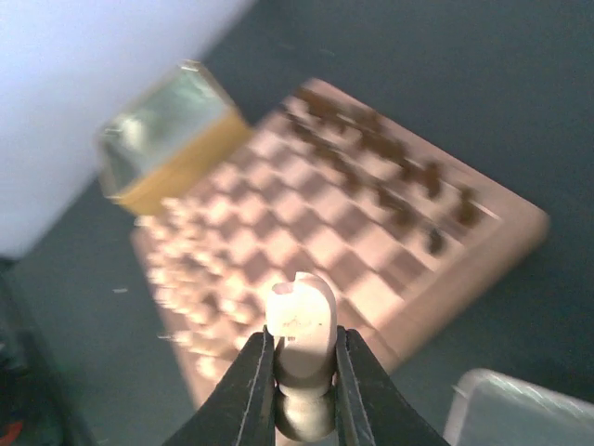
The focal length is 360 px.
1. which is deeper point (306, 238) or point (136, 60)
Point (136, 60) is further away.
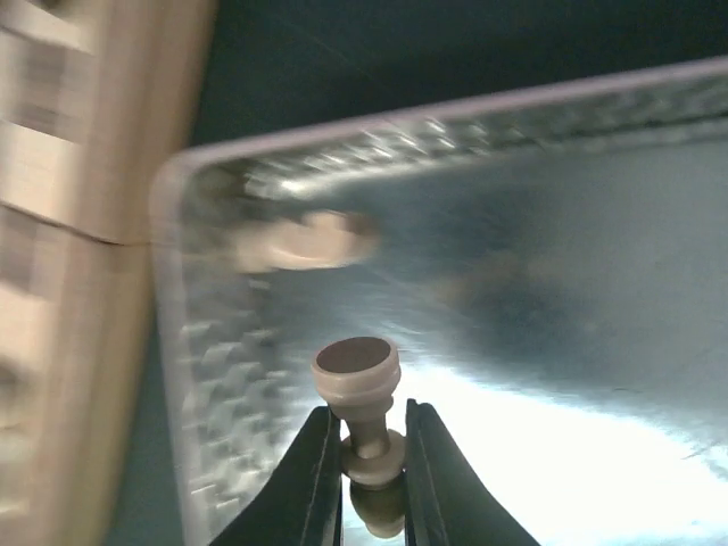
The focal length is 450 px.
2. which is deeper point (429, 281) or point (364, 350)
Point (429, 281) is further away.
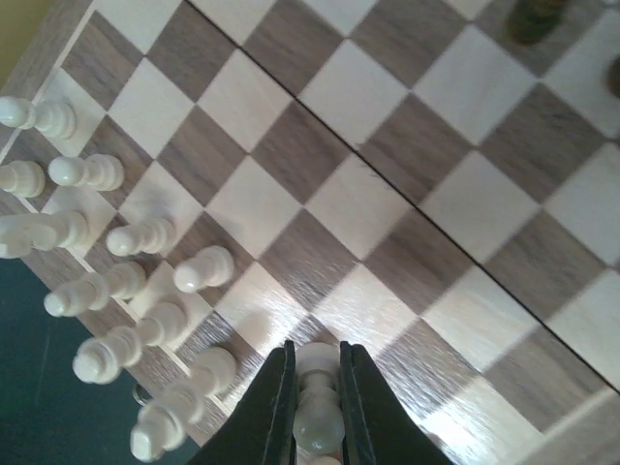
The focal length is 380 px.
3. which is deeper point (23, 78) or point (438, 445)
Point (23, 78) is further away.
